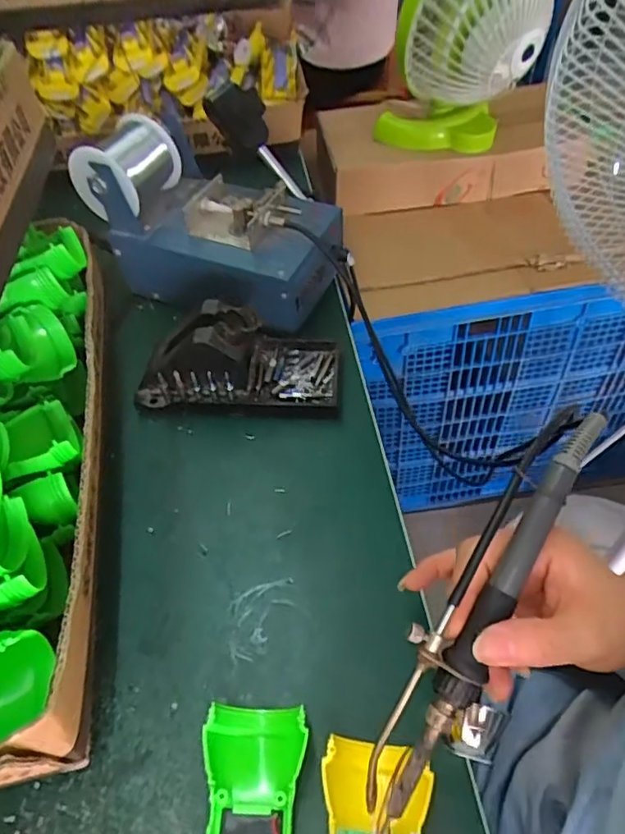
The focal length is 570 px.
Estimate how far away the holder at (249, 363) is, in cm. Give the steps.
Opposite edges: (151, 355), (339, 358)
Real size ≈ 14.8 cm
Apparent size = sqrt((339 - 151)^2 + (358 - 355)^2) = 188 px
Depth = focal length * real size / apparent size = 570 * 14.8 / 188 = 44.9 cm
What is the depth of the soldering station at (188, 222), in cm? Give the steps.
Opposite edges: (69, 156), (323, 296)
Real size ≈ 25.6 cm
Apparent size = sqrt((323 - 69)^2 + (296 - 156)^2) = 290 px
Depth = focal length * real size / apparent size = 570 * 25.6 / 290 = 50.3 cm
